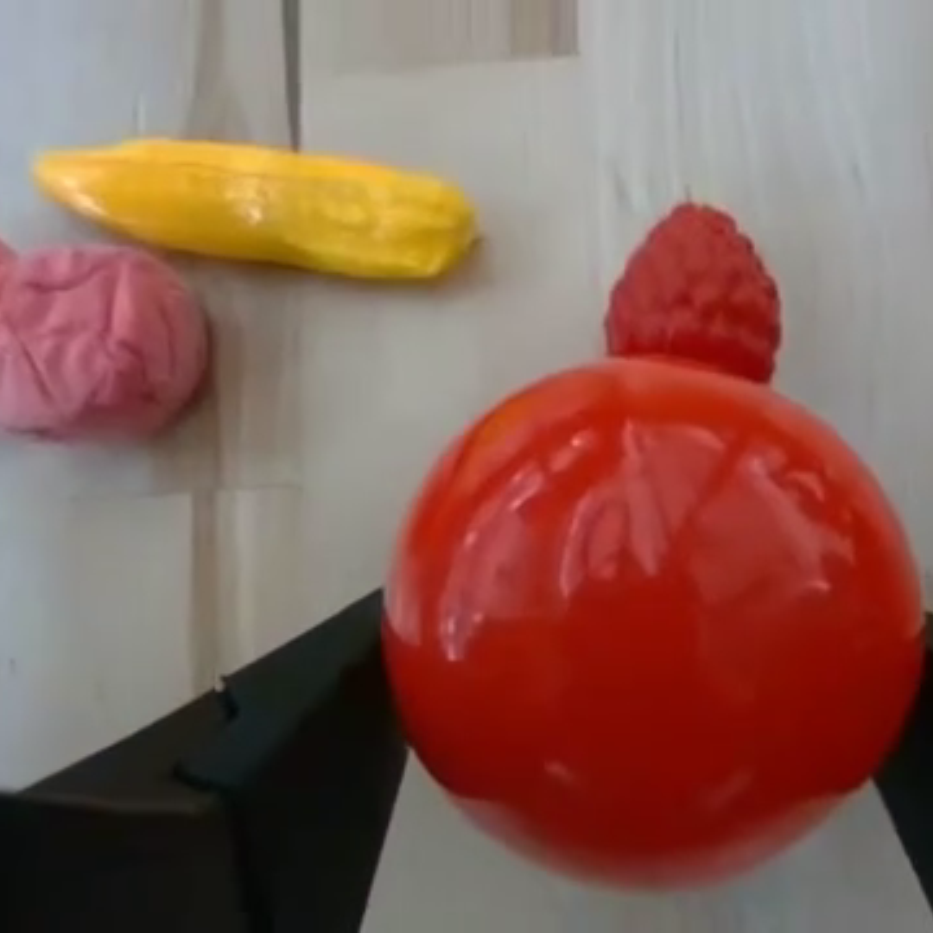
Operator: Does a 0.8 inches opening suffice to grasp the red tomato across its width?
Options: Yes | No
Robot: No
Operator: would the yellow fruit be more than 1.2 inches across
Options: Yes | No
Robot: No
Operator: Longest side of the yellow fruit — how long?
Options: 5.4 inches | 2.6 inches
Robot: 2.6 inches
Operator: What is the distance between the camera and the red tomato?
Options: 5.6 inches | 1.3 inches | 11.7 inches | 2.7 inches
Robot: 2.7 inches
